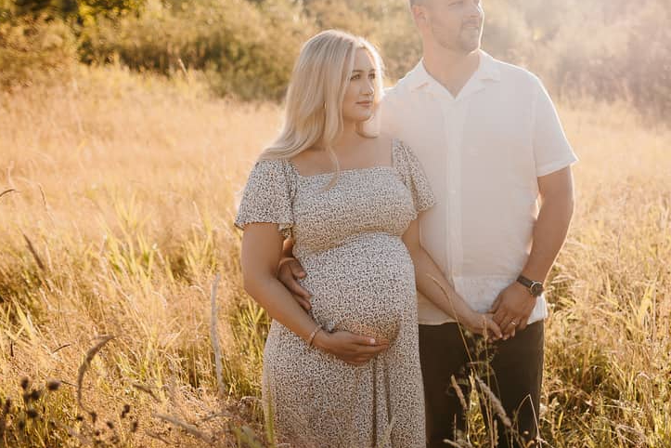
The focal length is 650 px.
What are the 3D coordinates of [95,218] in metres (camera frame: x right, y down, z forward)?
(-1.91, -0.04, 5.33)

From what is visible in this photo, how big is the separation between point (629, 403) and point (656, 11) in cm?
1650

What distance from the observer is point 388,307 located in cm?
243

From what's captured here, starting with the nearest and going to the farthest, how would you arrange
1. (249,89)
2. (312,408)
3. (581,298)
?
(312,408)
(581,298)
(249,89)

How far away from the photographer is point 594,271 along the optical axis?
4.06 metres

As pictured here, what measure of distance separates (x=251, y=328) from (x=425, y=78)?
6.20 feet

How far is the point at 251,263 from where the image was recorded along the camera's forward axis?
250cm

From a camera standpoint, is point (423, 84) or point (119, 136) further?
point (119, 136)

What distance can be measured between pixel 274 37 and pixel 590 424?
1657 cm

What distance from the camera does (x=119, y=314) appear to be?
3.68m

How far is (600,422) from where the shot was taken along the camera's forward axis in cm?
294

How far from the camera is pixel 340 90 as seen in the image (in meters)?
2.55

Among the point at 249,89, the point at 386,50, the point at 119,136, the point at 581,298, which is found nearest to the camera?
the point at 581,298

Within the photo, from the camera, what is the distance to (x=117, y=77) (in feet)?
43.6

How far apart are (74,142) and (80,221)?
342cm

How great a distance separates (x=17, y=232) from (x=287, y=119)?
2.99 metres

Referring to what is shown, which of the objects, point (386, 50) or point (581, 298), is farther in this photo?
point (386, 50)

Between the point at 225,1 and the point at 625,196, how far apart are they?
1685 centimetres

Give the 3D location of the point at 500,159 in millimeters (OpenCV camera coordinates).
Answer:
(692, -269, 2677)

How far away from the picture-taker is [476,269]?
2724mm

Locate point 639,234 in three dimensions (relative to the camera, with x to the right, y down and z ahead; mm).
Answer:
(2115, 73, 4364)

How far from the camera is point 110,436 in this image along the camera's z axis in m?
2.35

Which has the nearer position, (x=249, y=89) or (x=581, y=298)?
(x=581, y=298)
